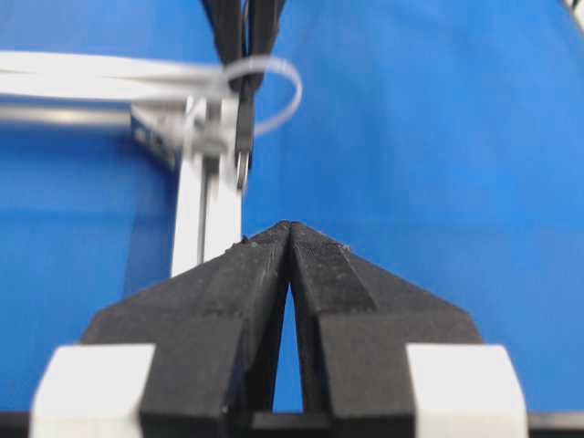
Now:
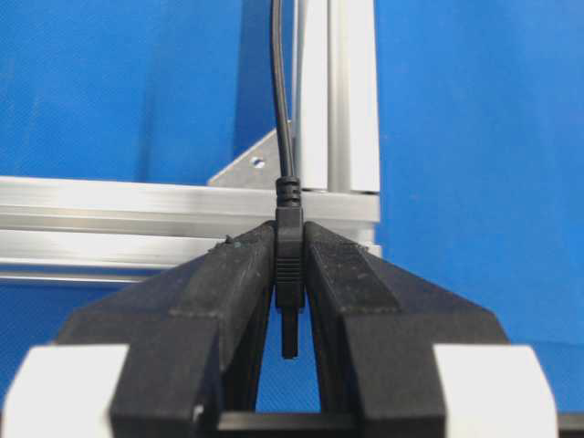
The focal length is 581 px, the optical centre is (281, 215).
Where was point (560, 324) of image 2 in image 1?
out of view
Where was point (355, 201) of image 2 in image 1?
out of view
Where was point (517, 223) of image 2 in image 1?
out of view
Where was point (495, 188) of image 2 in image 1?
out of view
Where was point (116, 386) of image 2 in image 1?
on the gripper
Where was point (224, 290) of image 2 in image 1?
on the gripper
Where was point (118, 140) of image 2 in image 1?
out of view
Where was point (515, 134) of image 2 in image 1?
out of view
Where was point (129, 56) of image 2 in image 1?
out of view
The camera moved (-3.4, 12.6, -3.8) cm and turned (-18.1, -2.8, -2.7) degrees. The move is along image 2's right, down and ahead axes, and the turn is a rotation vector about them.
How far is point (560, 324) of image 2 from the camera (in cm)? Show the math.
Match in image 1: out of view, so can't triangulate
Depth ≈ 22.0 cm
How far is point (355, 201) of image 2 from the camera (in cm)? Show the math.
Match in image 1: out of view, so can't triangulate
Depth ≈ 19.5 cm
